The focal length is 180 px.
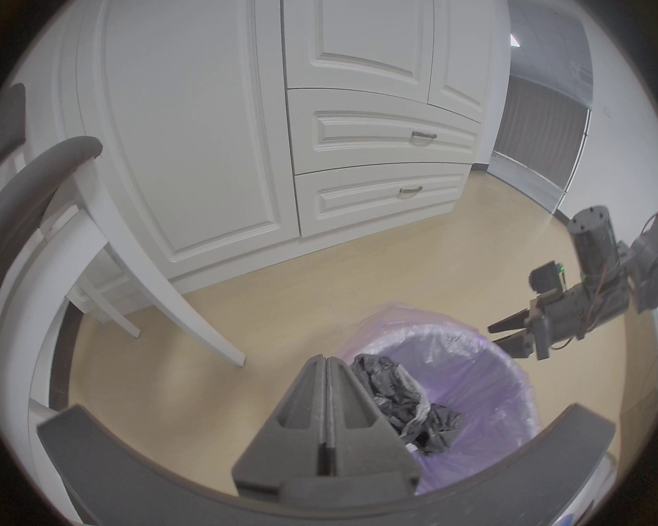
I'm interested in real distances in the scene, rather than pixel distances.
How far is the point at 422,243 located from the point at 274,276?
52.9 centimetres

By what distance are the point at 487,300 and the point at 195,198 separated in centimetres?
82.2

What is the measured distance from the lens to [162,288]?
155 millimetres

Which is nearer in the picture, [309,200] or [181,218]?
[181,218]

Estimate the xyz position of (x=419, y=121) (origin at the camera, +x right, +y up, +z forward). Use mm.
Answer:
(260, 405, 405)

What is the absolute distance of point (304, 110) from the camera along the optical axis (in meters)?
0.298

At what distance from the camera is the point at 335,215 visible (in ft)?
1.687

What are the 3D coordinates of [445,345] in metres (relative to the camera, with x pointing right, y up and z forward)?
(0.113, -0.080, 0.148)

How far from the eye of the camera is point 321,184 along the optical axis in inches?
16.96

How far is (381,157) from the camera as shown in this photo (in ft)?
1.458

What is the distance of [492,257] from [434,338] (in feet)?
2.325

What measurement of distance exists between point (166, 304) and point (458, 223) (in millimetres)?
1020

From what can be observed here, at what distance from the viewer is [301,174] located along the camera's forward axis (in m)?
0.393

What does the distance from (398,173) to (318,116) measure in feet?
0.997

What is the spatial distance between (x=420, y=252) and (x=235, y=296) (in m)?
0.612

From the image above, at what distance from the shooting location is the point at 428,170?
21.47 inches

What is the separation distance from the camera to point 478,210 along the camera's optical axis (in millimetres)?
862

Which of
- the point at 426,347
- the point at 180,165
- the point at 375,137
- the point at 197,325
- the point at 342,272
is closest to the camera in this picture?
the point at 426,347

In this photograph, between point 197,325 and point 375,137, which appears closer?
point 197,325

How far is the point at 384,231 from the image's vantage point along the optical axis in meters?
0.676

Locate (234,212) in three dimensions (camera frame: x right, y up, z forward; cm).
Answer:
(-21.7, 11.6, 38.1)

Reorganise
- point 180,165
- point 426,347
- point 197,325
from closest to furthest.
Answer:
point 426,347 < point 197,325 < point 180,165

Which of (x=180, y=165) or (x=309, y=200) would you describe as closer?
(x=180, y=165)
